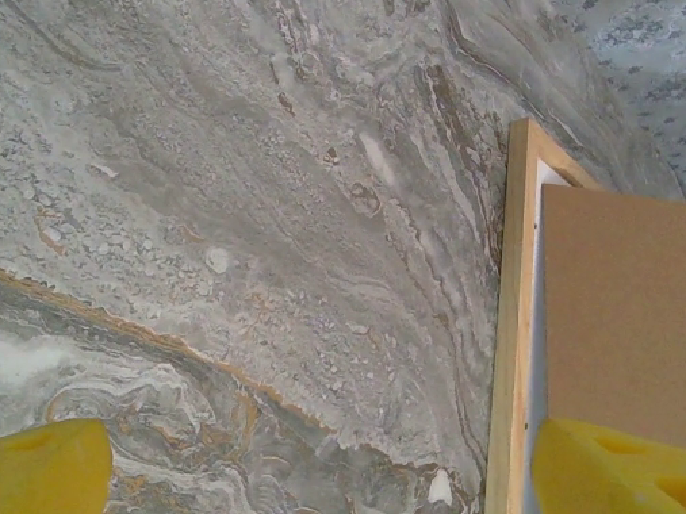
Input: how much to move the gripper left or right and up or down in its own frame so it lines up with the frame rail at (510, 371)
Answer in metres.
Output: right 0.116 and down 0.133
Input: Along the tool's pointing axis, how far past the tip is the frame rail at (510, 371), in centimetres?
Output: 19.0
